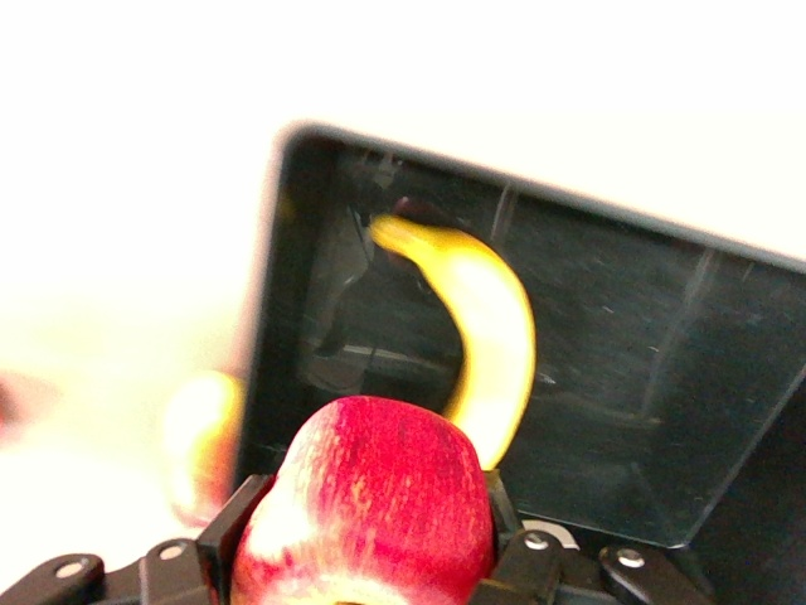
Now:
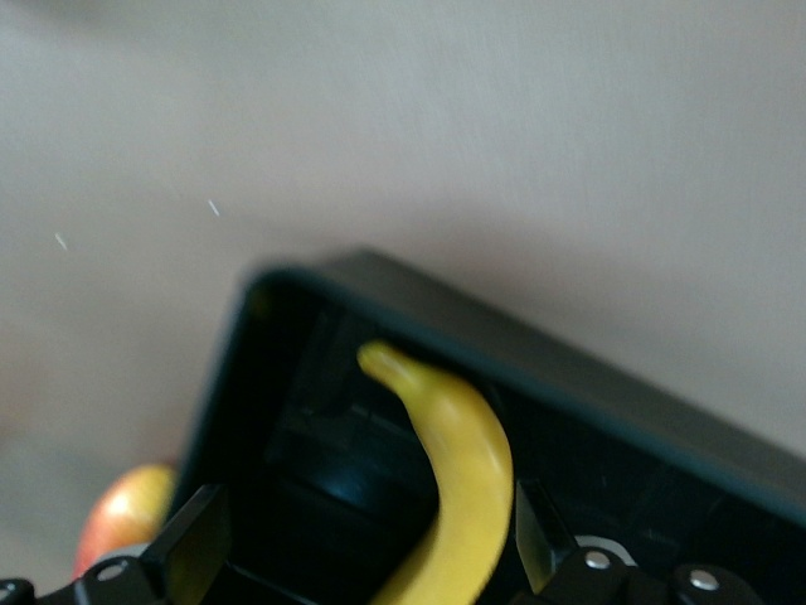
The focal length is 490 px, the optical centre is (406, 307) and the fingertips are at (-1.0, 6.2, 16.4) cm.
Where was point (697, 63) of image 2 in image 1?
out of view
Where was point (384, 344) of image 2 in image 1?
[391, 218]
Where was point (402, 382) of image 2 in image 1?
[417, 246]
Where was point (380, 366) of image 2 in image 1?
[396, 237]
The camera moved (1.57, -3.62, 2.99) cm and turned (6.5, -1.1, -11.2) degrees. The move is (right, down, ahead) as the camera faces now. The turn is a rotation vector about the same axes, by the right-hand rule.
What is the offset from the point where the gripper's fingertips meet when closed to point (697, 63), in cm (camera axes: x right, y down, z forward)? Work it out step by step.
Same point in image 1: out of view, so can't triangulate
Depth: about 19.8 cm
Right of the camera: about 11.9 cm
Down from the camera: about -10.0 cm
From the fingertips = (right, down, depth) - fingertips = (11.9, -10.0, 19.8) - (-1.0, 6.2, 16.4) = (12.9, -16.2, 3.4) cm
Between the fingers? no
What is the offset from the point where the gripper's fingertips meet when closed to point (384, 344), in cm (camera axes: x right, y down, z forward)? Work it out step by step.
Same point in image 1: (391, 218)
Lens distortion: small
With the camera's turn undone = (391, 218) rotated by (-6.5, 1.1, 11.2) degrees = (412, 274)
Parallax in y = 274 - 344 = -70 px
Pixels from centre = 274 - 307 = -33 px
Depth = (focal length * move down - pixels from centre * move ahead) / parallax = (490 * (-3.62) - (-33) * 2.99) / (-70) = (-1773.8 - (-98.67)) / (-70) = -1675.13 / (-70) = 23.9 cm
Right of the camera = (x - centre x) * depth / focal length = (384 - 406) * 23.9 / 490 = -1.1 cm
Down from the camera = (y - centre y) * depth / focal length = (344 - 307) * 23.9 / 490 = 1.8 cm
From the fingertips = (right, down, depth) - fingertips = (-1.1, 1.8, 23.9) - (-1.0, 6.2, 16.4) = (-0.1, -4.4, 7.5) cm
Between the fingers? no
